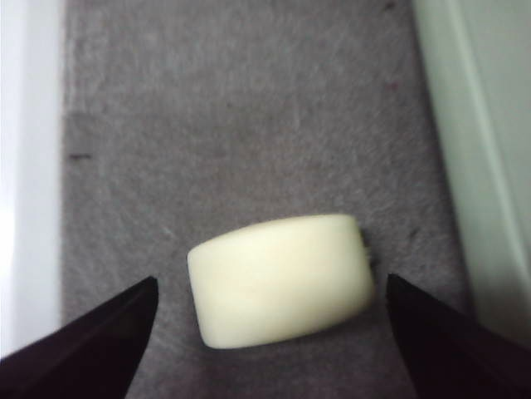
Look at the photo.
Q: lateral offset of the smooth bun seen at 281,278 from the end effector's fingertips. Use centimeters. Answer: right: 0.2
